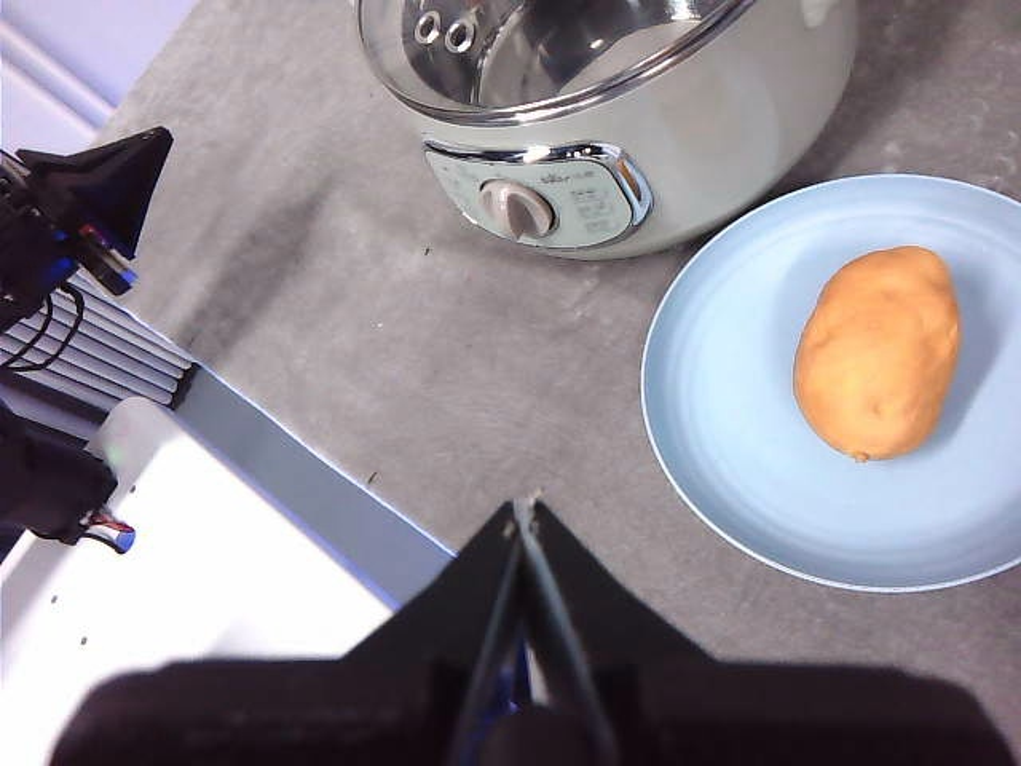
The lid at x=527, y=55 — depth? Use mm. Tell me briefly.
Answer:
Around 476 millimetres.
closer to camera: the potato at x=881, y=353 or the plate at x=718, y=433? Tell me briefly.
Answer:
The potato is closer.
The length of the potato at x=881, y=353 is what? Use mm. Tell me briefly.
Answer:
Estimated 92 millimetres.
